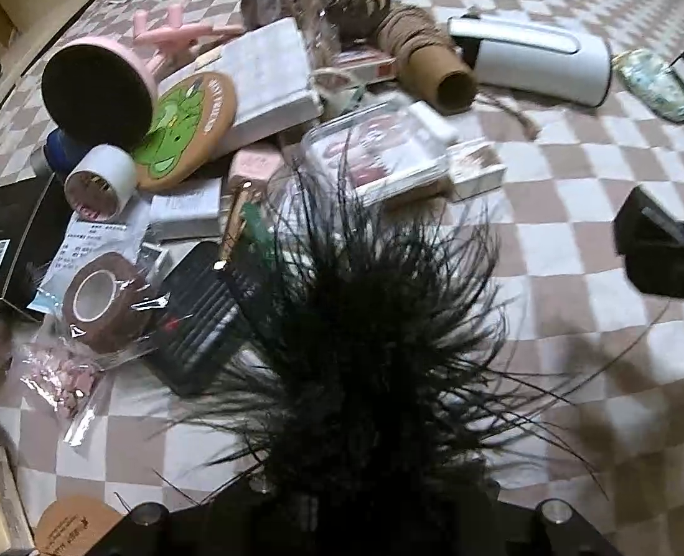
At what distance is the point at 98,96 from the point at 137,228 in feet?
0.316

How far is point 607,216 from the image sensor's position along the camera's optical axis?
0.692 ft

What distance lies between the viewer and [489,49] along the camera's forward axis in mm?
243

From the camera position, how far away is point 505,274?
0.668 feet

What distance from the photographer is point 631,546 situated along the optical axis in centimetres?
12.0

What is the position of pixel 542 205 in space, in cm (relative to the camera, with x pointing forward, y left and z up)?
(22.2, -12.9, 4.9)

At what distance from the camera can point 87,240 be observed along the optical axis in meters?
0.204

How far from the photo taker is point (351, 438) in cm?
7.8

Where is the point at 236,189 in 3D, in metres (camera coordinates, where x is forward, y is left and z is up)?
(0.227, 0.065, 0.055)

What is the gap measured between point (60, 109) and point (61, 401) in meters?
0.198

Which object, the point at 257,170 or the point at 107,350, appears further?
the point at 257,170

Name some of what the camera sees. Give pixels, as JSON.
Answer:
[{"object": "black feather tuft", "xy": [370, 332]}, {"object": "black carton", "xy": [0, 251]}, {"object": "pink mirror stand", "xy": [99, 89]}]

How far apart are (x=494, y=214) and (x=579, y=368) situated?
10.6 cm

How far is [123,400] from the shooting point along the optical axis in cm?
18.3

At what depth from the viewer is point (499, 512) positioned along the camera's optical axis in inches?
2.68

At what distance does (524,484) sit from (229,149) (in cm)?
25.9

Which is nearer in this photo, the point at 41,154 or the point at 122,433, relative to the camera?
the point at 122,433

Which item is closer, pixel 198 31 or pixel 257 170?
pixel 257 170
